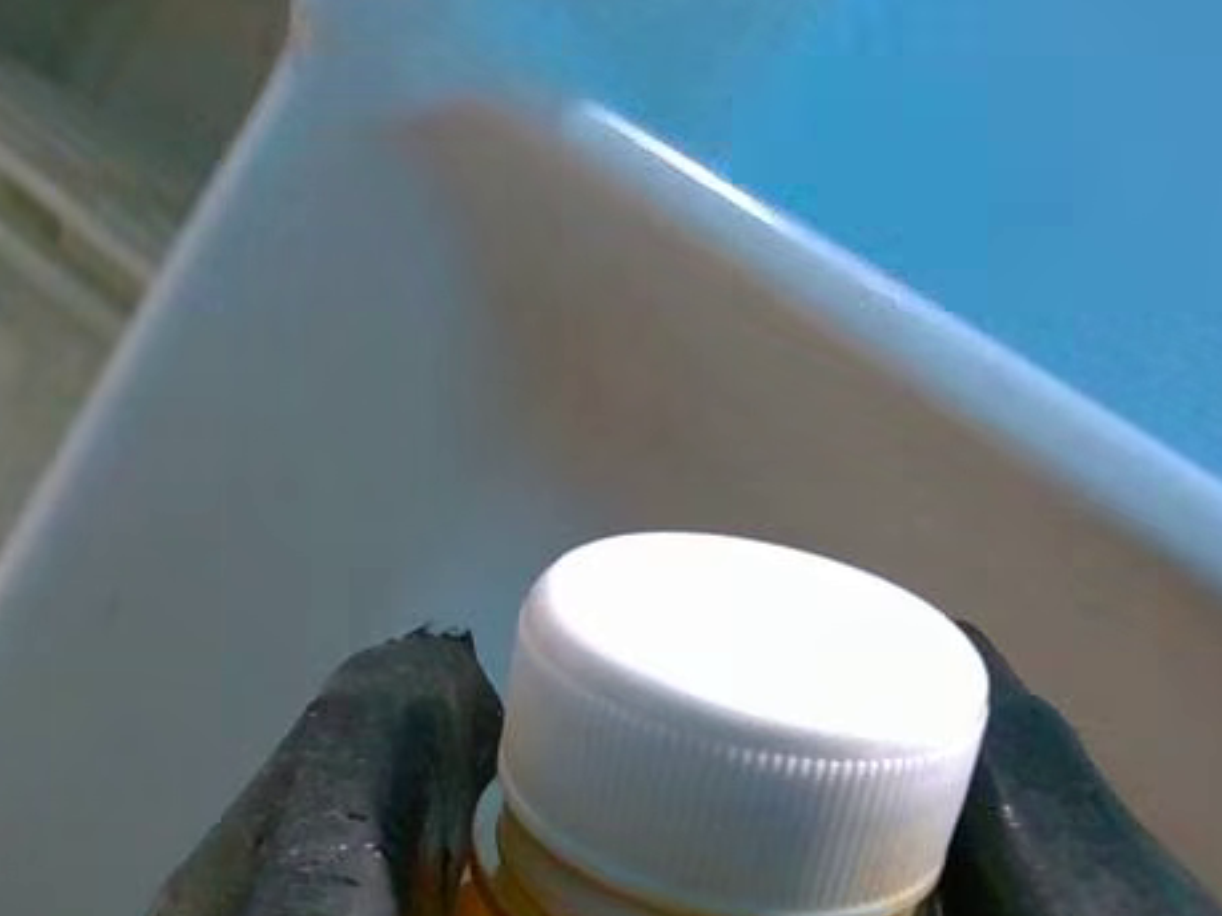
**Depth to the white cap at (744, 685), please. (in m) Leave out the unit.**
0.062

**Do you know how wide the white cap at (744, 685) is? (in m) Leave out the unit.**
0.028

